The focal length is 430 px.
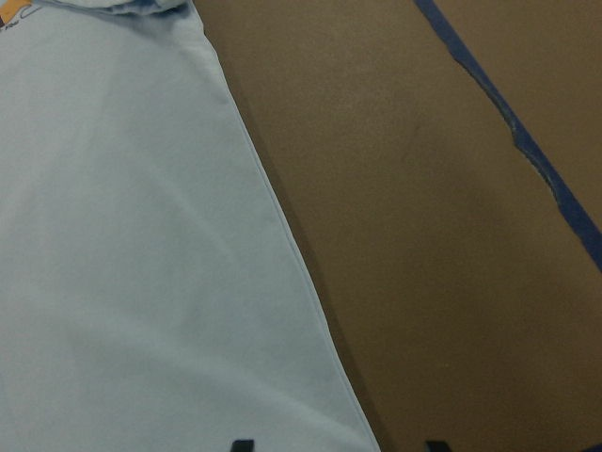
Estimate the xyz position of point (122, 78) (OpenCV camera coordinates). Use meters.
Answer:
(-0.128, -0.104, 0.309)

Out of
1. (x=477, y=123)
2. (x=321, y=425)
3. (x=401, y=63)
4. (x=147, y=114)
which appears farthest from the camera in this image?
(x=147, y=114)

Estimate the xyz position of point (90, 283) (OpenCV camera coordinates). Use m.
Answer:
(-0.126, 0.035, 0.260)

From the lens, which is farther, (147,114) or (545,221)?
(147,114)

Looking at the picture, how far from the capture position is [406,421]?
0.655 ft

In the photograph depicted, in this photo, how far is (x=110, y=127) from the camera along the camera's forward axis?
0.972ft

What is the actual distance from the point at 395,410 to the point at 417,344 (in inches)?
1.25

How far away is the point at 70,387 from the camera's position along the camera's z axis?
0.791 feet

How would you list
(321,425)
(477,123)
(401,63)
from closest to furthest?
(321,425), (477,123), (401,63)

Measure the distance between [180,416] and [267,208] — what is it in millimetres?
119

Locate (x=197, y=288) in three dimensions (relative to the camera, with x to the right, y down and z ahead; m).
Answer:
(-0.059, 0.036, 0.244)

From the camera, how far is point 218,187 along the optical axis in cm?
26.2

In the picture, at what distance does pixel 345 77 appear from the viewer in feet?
0.877

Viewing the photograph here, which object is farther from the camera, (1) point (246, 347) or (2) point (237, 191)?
(2) point (237, 191)

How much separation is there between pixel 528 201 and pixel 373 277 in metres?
0.086

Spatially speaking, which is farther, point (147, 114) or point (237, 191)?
point (147, 114)

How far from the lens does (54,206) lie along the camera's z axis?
0.285 meters

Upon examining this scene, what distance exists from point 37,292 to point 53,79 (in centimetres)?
16.3

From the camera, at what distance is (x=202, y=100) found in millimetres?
286

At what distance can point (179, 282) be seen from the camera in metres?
0.247

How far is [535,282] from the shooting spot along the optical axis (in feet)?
0.676

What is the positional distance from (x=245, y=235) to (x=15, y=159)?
0.188 metres

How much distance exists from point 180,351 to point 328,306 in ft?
0.275
